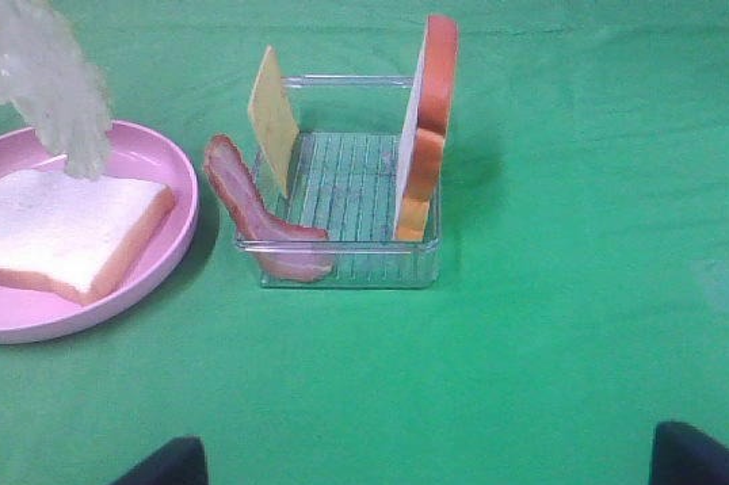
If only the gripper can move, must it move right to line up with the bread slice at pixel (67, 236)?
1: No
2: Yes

1

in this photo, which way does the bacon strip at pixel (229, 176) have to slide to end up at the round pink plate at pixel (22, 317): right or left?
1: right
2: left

2

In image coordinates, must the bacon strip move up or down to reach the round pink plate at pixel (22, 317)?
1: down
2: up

1

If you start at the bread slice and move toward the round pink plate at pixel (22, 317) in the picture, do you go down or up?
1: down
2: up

1

